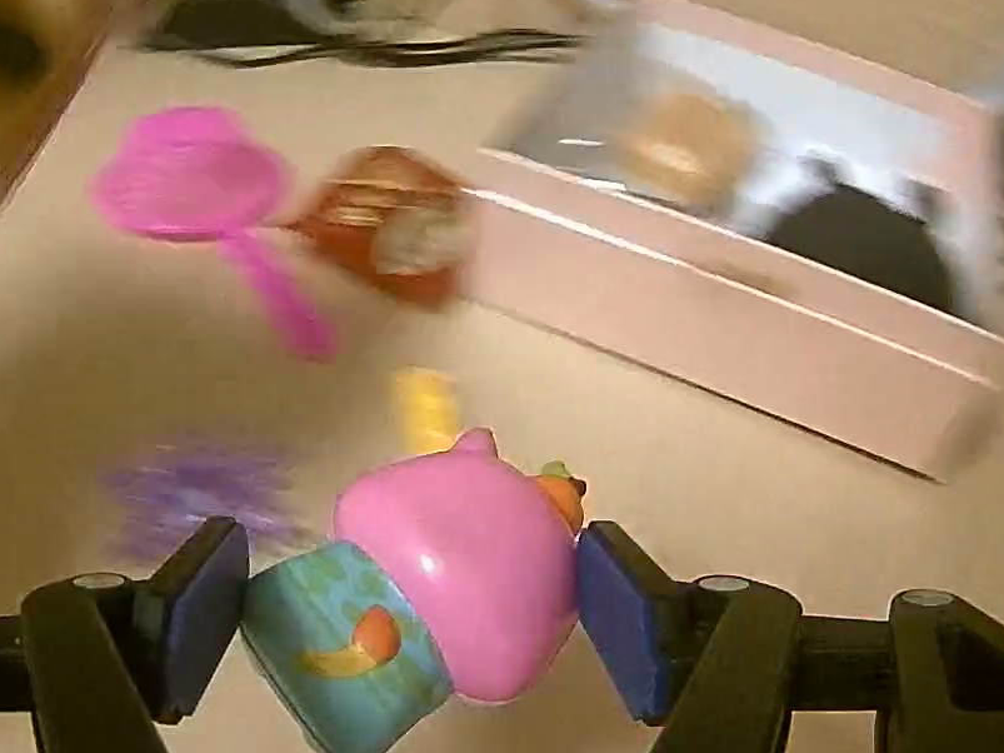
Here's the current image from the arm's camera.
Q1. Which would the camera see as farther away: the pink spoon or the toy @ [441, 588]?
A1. pink spoon

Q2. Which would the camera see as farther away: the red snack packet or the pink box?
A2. red snack packet

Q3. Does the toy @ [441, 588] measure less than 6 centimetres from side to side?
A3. yes

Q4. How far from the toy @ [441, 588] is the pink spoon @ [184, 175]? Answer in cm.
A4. 29.8

